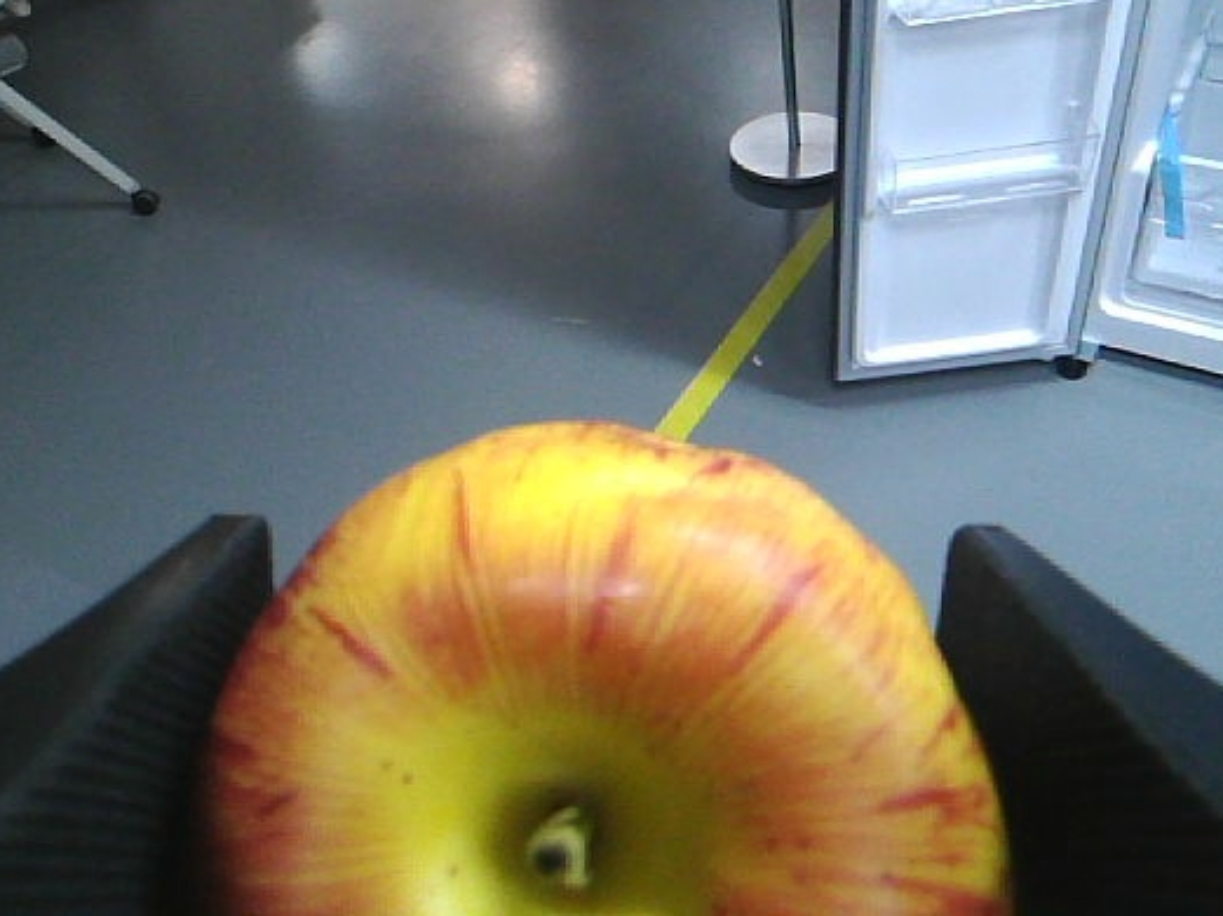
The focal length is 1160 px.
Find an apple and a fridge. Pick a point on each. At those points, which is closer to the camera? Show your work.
Apple: at (588, 668), depth ≈ 8.8 cm
Fridge: at (1104, 99), depth ≈ 150.0 cm
Depths: 8.8 < 150.0
Closer to the camera: apple
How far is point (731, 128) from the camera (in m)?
2.561
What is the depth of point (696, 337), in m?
2.002
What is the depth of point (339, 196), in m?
2.509
